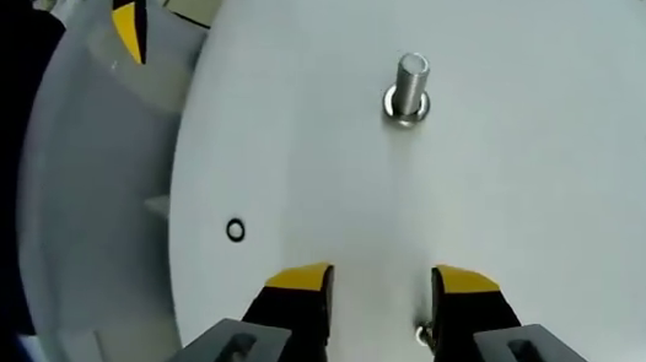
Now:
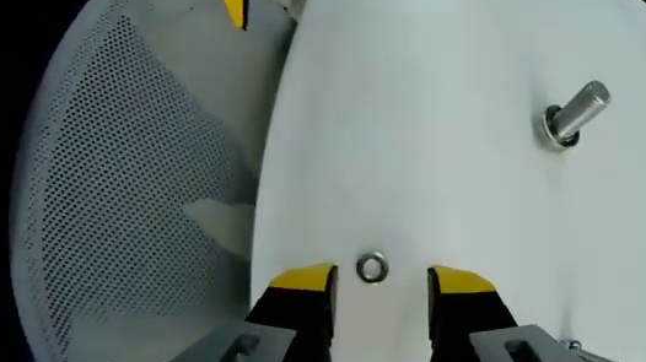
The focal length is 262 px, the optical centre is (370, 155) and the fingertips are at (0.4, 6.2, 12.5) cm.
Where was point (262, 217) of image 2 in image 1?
[177, 216]
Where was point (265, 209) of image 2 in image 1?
[182, 208]
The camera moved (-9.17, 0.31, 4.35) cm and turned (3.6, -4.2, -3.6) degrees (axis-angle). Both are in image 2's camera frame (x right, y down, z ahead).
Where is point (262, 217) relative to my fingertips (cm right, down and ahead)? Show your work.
Same point in image 1: (177, 216)
Lens distortion: too large to triangulate
Depth ≈ 15.3 cm
Right of the camera ≈ -6.9 cm
Down from the camera ≈ 4.0 cm
Offset = (right, down, depth) - fingertips = (-6.9, 4.0, 15.3) - (0.4, 6.2, 12.5) = (-7.3, -2.2, 2.8) cm
Between the fingers? no
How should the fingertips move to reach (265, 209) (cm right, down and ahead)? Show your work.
Same point in image 1: (182, 208)
Lens distortion: too large to triangulate
Depth ≈ 15.5 cm
Right of the camera ≈ -6.7 cm
Down from the camera ≈ 3.4 cm
Offset = (right, down, depth) - fingertips = (-6.7, 3.4, 15.5) - (0.4, 6.2, 12.5) = (-7.1, -2.8, 3.0) cm
Between the fingers? no
